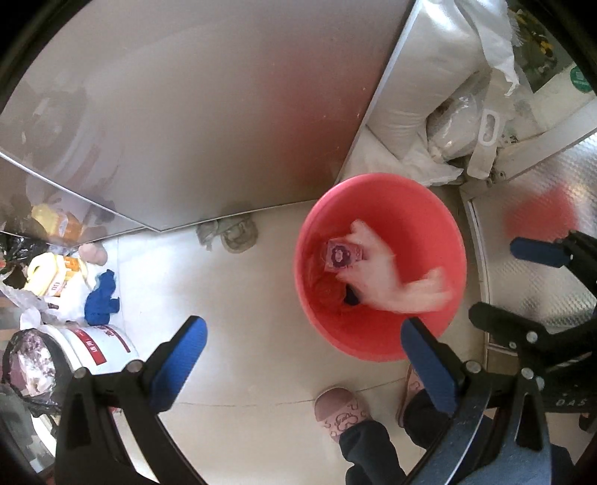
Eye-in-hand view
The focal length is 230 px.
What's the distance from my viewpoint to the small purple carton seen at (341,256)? 0.421 metres
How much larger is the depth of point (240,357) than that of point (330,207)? 0.184 metres
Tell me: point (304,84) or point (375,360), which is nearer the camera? Point (304,84)
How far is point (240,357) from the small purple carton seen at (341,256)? 0.316 metres
